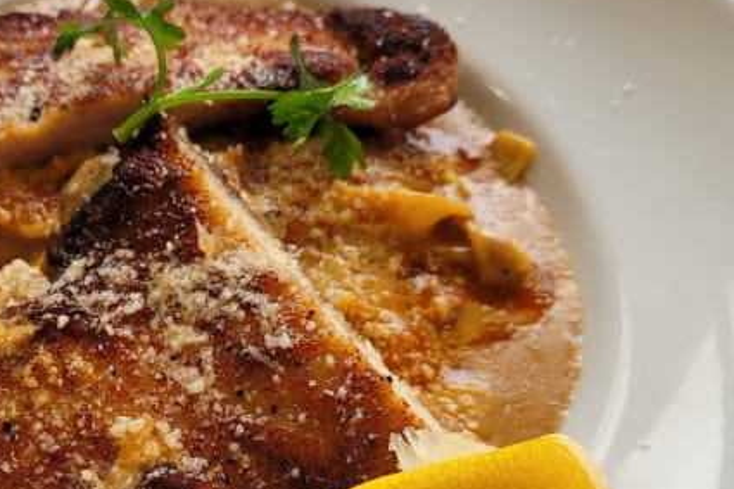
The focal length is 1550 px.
Can you tell how far the parsley sprig is from the camera? Answer: roughly 36.3cm
How far is the parsley sprig at pixel (168,38) away from point (133,298)? Answer: roughly 6.7cm
Guess how far point (14,358) is from the lens. Answer: roughly 33.4cm
Where along the depth axis is point (322,218), counting from the camera? Answer: roughly 37.4cm
Judge whether point (133,298) lies more than 20cm away from the camera. True or false? Answer: true
